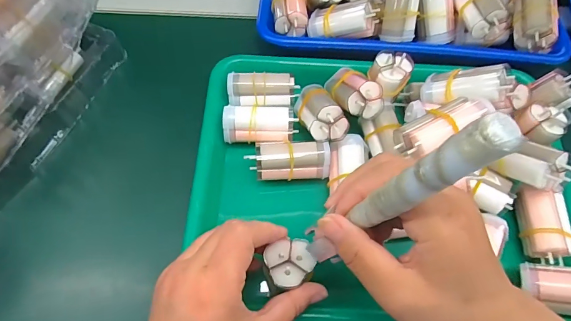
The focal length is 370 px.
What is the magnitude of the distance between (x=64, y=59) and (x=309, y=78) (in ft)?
0.816

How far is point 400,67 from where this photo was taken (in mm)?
326

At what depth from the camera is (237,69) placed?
1.191 feet

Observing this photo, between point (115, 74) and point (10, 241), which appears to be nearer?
point (10, 241)

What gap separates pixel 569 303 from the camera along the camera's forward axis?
0.272 m

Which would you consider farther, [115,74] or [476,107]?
[115,74]

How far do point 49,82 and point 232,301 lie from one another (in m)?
0.298

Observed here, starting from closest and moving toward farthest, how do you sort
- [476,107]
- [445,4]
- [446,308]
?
[446,308] → [476,107] → [445,4]

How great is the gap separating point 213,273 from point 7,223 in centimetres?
23.0

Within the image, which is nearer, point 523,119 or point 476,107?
point 476,107

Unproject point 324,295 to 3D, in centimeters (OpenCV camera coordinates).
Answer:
(2.7, 9.3, 25.3)

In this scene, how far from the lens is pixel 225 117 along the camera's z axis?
33.4cm

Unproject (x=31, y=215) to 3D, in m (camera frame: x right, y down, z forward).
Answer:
(-0.231, 0.050, 0.332)

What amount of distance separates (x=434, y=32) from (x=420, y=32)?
0.69 inches

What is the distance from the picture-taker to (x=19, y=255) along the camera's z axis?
0.321 meters

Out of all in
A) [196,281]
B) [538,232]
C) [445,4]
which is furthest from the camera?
[445,4]

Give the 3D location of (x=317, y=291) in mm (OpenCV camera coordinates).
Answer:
(22, 91, 253)

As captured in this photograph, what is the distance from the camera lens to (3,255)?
0.317 metres

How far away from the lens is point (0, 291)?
0.310 metres

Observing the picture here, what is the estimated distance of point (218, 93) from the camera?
356 mm

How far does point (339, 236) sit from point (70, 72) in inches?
13.07

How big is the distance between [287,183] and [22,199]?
24.1 centimetres

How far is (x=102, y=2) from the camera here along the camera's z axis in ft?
1.207
